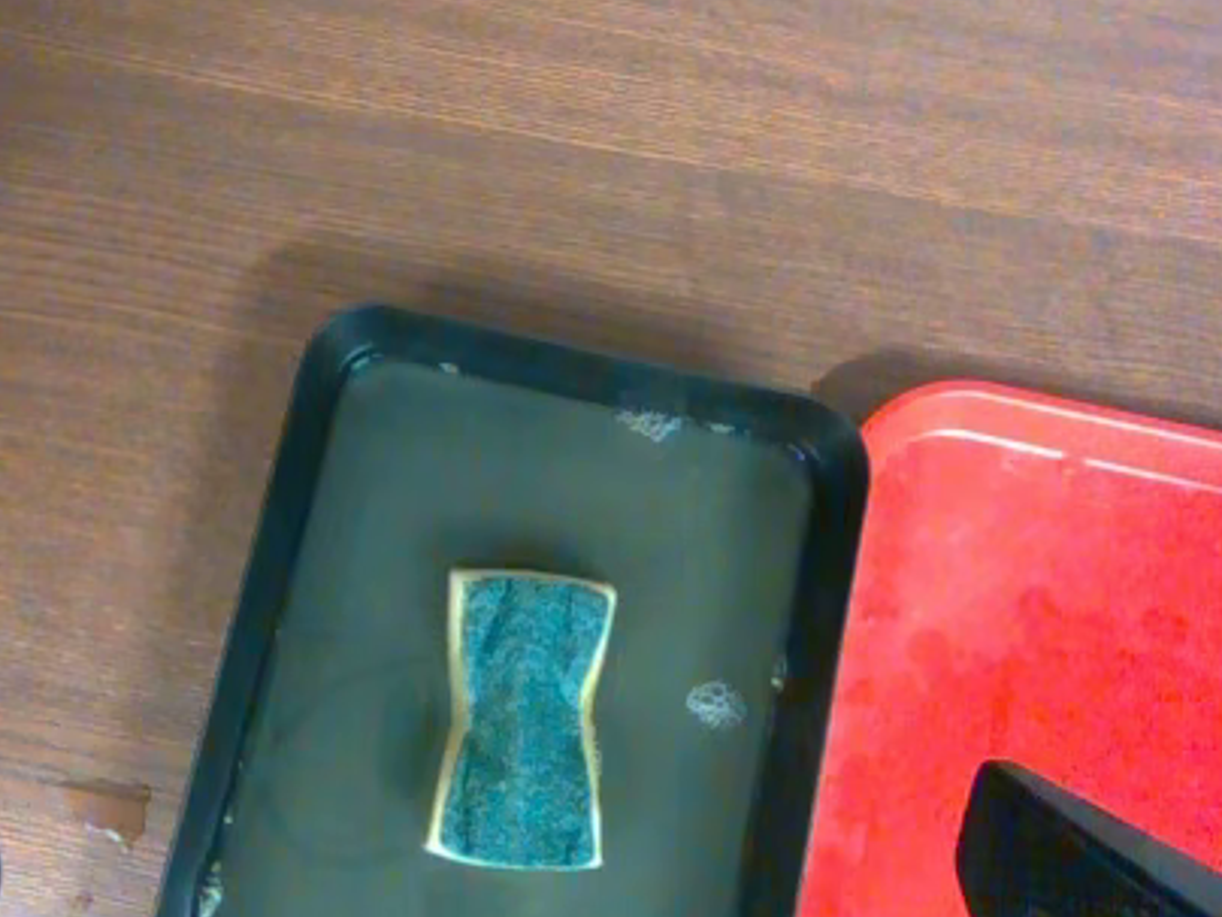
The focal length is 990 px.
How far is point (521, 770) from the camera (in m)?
0.31
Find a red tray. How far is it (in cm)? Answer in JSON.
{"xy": [1150, 597], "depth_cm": 34.5}
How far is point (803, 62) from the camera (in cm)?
39.0
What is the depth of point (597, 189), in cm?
38.0
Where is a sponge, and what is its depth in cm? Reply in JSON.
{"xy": [518, 806], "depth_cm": 30.6}
